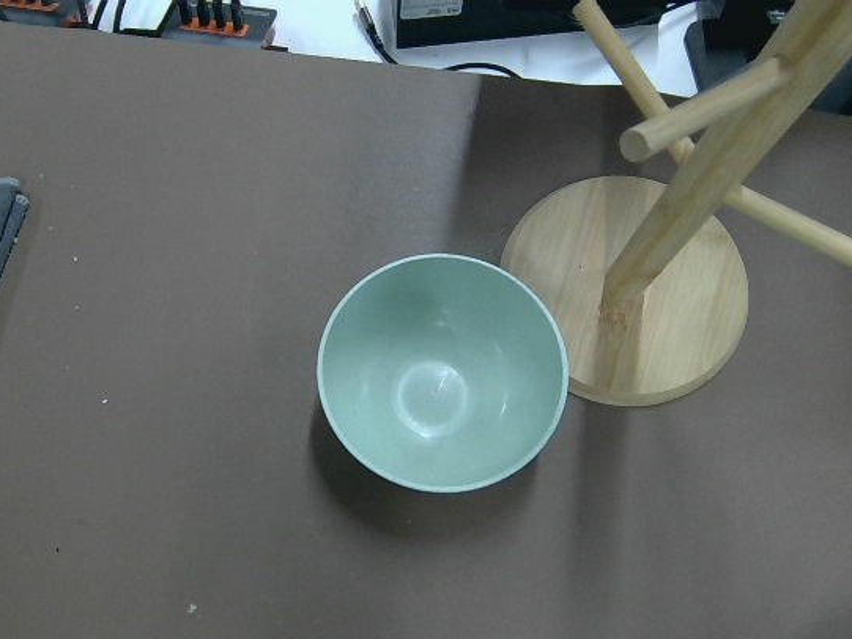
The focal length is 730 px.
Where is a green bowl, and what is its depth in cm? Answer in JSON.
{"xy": [444, 362], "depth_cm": 44.2}
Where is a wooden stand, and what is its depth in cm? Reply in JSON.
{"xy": [637, 271], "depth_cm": 40.6}
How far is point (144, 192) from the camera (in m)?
0.50
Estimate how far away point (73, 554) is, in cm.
43.3
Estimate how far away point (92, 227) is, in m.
0.49
